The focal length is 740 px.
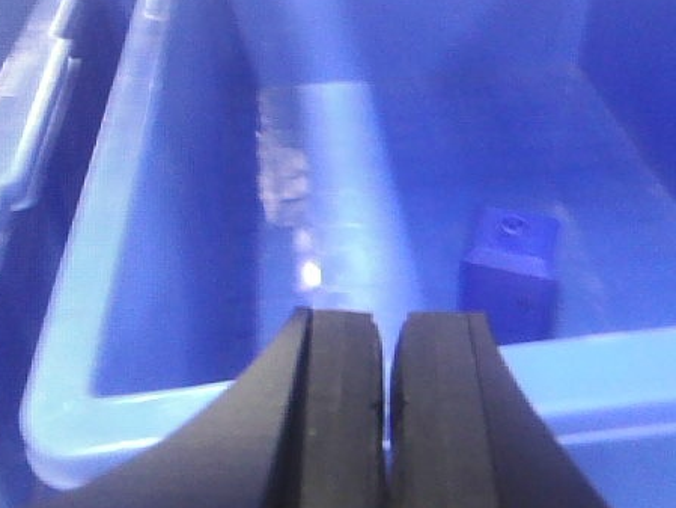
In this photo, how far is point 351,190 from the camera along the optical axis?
0.535 meters

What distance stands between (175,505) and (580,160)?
1.712 ft

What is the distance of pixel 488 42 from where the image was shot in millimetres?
628

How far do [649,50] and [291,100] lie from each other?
0.943ft

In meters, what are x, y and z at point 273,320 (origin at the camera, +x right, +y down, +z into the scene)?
(-0.038, 0.039, 0.446)

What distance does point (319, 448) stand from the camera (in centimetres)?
9.1

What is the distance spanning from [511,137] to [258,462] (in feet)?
1.727

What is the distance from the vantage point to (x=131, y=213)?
0.883 feet

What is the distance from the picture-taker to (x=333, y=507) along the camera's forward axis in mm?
83

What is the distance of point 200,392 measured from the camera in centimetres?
20.4

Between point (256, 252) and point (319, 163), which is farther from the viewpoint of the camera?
point (319, 163)

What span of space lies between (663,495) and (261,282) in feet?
0.892

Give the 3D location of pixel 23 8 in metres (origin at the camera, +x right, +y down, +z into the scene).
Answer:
(-0.194, -0.152, 0.457)

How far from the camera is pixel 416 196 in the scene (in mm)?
527

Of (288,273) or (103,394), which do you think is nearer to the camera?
(103,394)

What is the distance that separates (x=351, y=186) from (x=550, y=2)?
24.5 centimetres

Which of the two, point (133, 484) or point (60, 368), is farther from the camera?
point (60, 368)

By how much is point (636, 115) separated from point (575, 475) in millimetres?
524

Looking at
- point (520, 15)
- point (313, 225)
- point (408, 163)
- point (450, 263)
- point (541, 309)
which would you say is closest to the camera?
point (541, 309)

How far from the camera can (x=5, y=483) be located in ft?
0.863

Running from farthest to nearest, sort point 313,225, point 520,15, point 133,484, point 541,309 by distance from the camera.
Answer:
1. point 520,15
2. point 313,225
3. point 541,309
4. point 133,484

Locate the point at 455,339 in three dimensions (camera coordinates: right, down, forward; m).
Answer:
(0.018, 0.013, 0.112)

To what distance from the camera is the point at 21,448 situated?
276 millimetres
